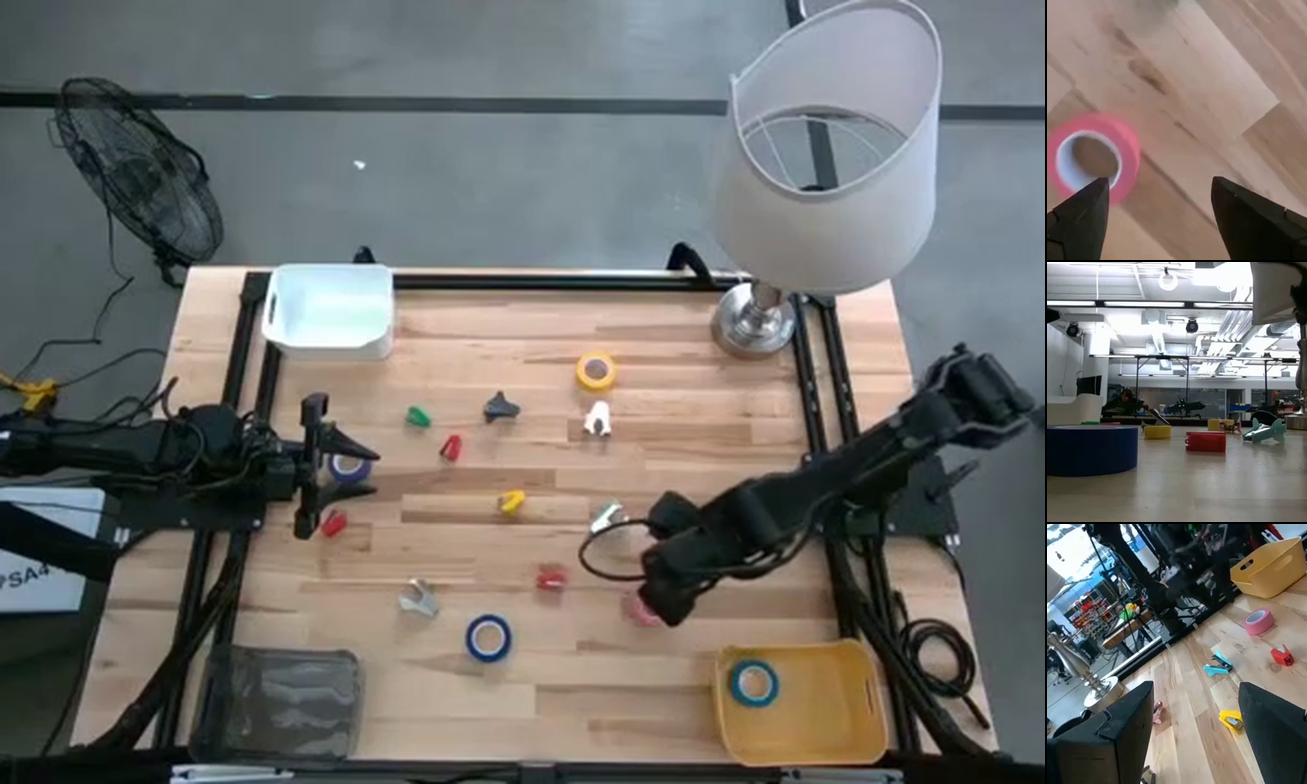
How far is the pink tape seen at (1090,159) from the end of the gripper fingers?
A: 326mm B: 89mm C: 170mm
B
